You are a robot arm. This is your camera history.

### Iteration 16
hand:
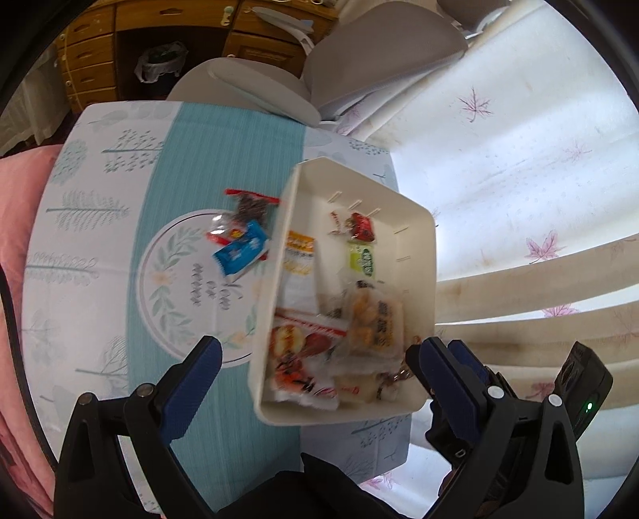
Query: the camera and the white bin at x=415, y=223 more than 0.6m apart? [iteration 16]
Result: No.
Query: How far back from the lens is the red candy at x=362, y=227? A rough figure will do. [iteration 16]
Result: 0.37m.

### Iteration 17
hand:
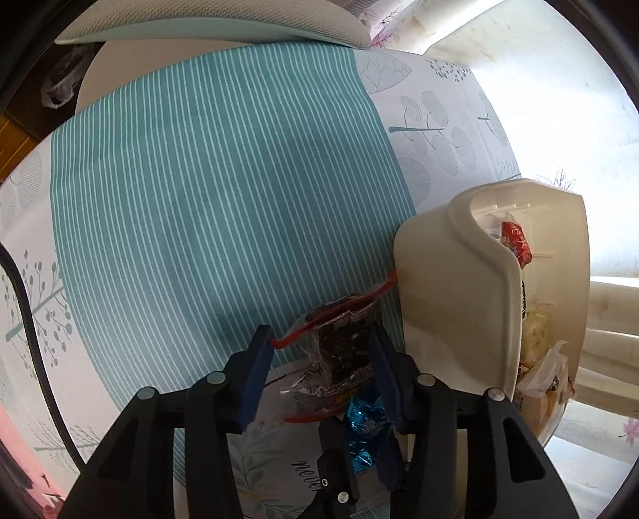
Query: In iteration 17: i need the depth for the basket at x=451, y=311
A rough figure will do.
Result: 0.10m.
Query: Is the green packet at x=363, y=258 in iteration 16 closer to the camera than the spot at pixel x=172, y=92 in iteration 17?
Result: No.
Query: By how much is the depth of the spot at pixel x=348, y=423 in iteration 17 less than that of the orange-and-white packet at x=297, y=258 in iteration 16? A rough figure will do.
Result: 0.18m.
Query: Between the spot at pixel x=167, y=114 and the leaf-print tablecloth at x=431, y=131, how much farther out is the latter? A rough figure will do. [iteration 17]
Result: 0.06m.
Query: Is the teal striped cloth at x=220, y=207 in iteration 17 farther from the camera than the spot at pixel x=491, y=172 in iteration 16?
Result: No.
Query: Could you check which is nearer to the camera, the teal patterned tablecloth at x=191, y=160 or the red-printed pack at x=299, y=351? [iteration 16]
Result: The red-printed pack.
